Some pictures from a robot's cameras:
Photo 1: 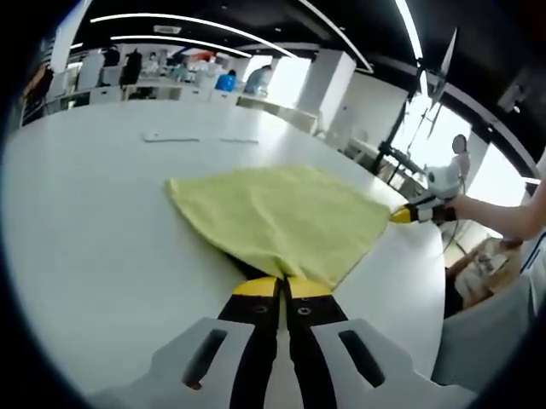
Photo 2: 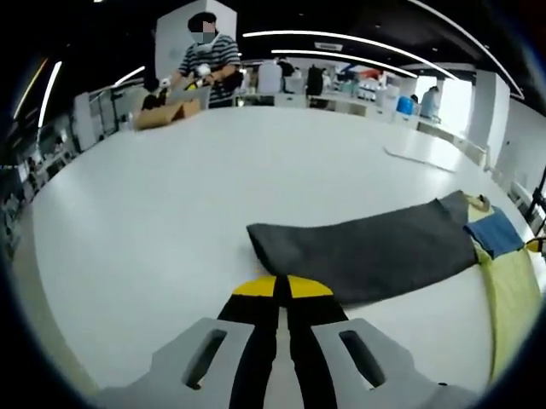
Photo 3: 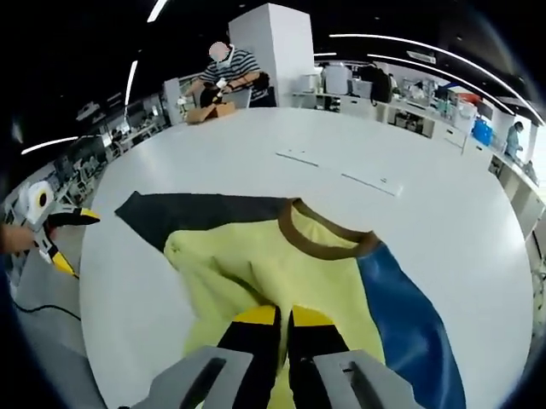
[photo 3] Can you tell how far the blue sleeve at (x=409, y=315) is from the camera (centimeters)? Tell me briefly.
Roughly 12.8 cm.
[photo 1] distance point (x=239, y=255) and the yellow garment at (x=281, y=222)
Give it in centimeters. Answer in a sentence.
I get 8.1 cm.
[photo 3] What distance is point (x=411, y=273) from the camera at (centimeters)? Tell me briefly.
16.6 cm or so.
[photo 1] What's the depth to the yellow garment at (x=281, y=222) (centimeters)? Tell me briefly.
Maybe 21.5 cm.
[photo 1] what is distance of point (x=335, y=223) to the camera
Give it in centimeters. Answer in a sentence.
I'd say 25.0 cm.
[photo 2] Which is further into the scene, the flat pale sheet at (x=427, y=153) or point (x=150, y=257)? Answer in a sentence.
My answer is the flat pale sheet at (x=427, y=153).
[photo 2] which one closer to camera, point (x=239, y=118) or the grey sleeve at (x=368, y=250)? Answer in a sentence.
The grey sleeve at (x=368, y=250) is nearer the lens.
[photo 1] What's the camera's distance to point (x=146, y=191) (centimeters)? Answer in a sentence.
The depth is 17.9 cm.
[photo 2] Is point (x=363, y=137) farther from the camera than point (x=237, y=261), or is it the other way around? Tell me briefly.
Point (x=363, y=137), I'd say.
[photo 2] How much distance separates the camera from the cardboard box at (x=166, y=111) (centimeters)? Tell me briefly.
67.8 cm, roughly.
